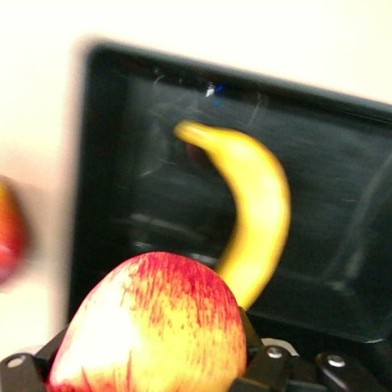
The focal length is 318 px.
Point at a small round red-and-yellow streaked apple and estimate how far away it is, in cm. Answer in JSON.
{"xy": [152, 331], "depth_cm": 9.1}
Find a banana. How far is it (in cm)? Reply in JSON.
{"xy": [257, 208], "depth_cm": 25.9}
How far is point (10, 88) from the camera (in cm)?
28.3
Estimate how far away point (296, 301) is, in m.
0.328
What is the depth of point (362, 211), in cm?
28.6
